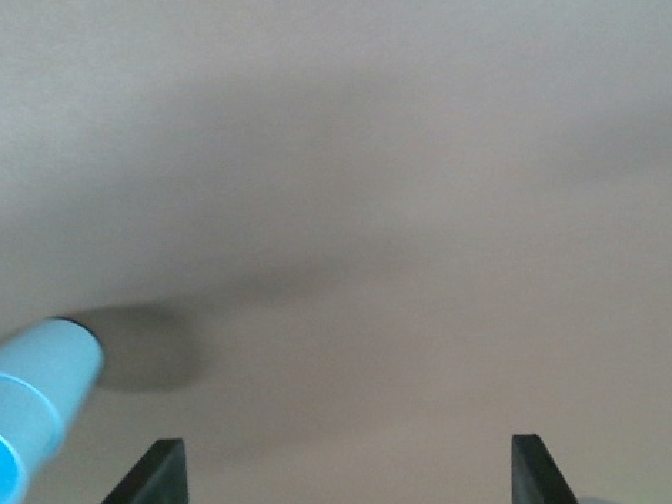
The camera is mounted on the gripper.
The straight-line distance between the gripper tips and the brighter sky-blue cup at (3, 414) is 25 cm.
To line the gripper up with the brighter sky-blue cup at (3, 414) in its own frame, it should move 20 cm left and 5 cm down.
